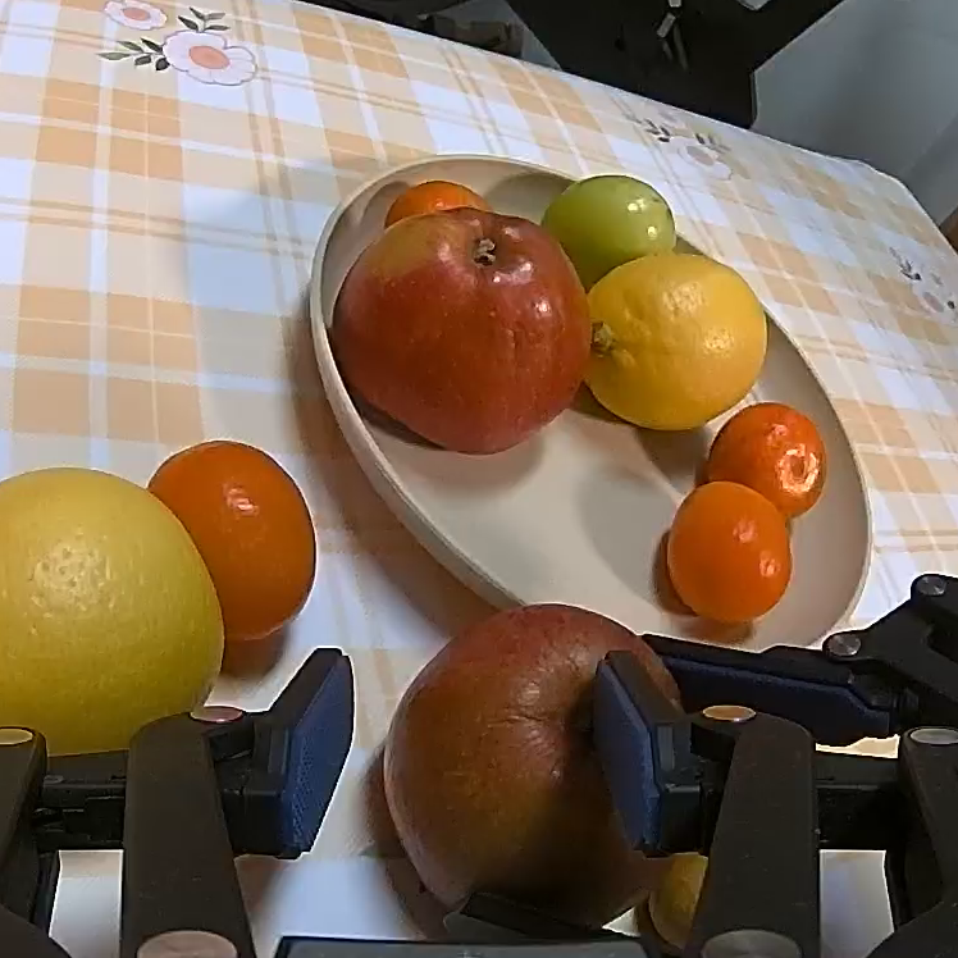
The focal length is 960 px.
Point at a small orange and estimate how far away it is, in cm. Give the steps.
Location: (235, 501)
Opposite edges: (200, 444), (291, 617)
Size in the image = √((291 - 200)² + (617 - 444)²) = 195 px
Physical size ≈ 4.0 cm
Depth = focal length · physical size / size in the image = 960 · 4.0 / 195 = 19.7 cm
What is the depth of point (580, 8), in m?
1.223
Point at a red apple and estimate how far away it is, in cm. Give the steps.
Location: (462, 311)
Opposite edges: (338, 297), (586, 359)
Size in the image = √((586 - 338)² + (359 - 297)²) = 256 px
Physical size ≈ 6.6 cm
Depth = focal length · physical size / size in the image = 960 · 6.6 / 256 = 24.8 cm
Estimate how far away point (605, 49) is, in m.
1.247
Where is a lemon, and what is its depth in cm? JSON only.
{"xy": [56, 606], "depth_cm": 13.8}
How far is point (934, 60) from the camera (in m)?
1.243
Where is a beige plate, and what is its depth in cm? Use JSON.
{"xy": [555, 519], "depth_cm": 26.5}
